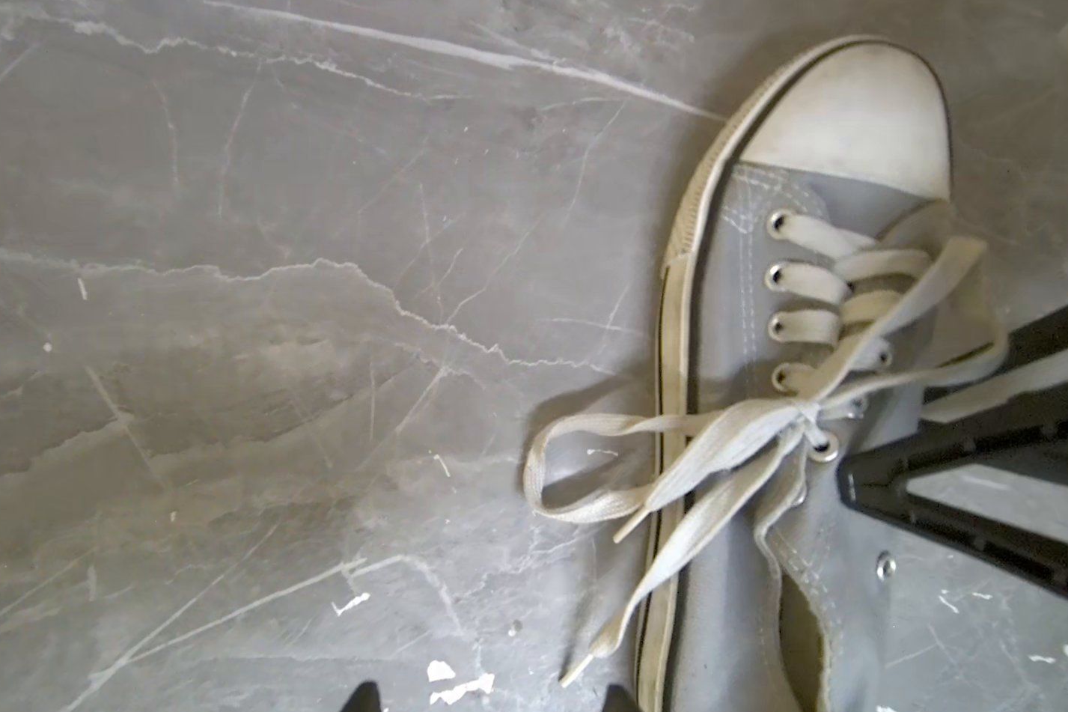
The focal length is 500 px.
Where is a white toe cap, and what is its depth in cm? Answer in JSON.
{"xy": [856, 121], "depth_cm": 18.7}
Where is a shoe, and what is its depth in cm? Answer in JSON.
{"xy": [821, 268], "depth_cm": 18.4}
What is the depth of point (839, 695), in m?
0.178
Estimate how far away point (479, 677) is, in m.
0.182
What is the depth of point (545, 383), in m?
0.191
